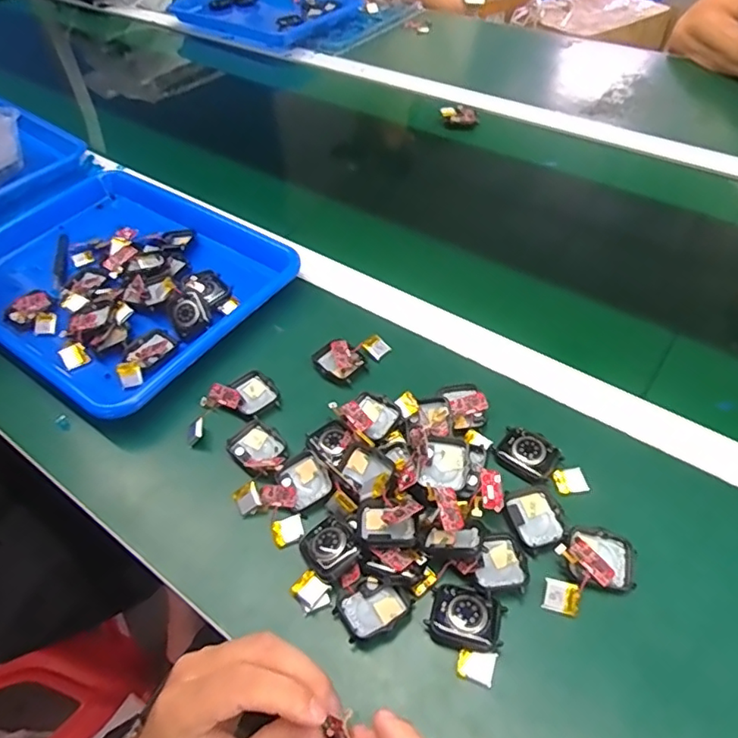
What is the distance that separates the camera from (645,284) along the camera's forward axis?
2.685 ft

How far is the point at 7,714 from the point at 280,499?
808 millimetres

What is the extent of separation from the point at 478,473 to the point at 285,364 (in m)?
0.204

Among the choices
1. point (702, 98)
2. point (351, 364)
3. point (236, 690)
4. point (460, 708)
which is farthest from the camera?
point (702, 98)

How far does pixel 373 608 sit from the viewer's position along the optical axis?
376mm

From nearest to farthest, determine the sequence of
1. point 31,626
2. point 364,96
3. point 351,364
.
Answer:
point 351,364, point 31,626, point 364,96

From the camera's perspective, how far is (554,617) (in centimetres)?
36.6

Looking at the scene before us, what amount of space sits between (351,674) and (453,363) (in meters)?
0.266

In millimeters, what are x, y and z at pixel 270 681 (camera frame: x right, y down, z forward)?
(-47, 149, 270)

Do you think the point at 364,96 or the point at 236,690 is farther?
the point at 364,96

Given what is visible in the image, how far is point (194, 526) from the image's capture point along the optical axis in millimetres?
425

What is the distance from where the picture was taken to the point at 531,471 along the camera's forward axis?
1.401ft

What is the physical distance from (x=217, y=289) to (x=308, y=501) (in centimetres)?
23.6

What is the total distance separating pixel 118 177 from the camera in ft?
2.259

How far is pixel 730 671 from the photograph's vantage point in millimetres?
343

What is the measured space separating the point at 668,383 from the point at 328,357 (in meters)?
0.295

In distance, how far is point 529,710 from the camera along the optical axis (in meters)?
0.336

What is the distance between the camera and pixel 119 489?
0.449 meters

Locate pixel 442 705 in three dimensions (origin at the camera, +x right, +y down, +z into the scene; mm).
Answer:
(44, 201, 339)

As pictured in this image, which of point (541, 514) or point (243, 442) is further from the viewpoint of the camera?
point (243, 442)

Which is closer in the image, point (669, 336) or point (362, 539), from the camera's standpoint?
point (362, 539)

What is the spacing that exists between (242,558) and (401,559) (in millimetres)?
115

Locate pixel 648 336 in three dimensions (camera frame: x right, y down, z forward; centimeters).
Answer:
(25.5, -3.0, 51.8)
